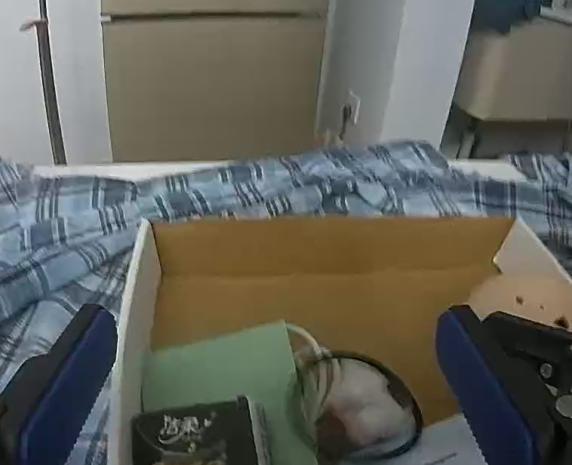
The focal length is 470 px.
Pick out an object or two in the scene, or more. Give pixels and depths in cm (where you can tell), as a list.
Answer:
- open cardboard box (136, 316): 20.5 cm
- green pack (232, 384): 19.0 cm
- black hair band (362, 411)

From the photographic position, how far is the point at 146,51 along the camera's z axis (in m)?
0.943

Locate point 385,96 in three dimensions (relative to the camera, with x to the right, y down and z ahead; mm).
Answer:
(299, -400, 1313)

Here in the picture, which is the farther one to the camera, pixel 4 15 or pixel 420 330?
pixel 4 15

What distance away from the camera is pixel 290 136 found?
1182mm

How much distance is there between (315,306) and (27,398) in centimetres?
20.6

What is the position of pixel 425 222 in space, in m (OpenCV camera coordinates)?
(0.086, -0.005, 0.278)

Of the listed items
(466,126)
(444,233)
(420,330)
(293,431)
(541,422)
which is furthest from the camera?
(466,126)

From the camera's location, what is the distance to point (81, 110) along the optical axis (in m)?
1.459

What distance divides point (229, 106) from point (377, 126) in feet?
1.715

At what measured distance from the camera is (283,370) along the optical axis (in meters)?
0.190

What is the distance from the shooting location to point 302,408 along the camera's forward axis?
0.178 meters

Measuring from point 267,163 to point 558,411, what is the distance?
1.085ft

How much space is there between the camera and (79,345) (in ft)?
0.288

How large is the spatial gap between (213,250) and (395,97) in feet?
3.830

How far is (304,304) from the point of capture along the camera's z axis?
0.870 feet

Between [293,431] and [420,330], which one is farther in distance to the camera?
[420,330]

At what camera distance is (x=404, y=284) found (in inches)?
11.24
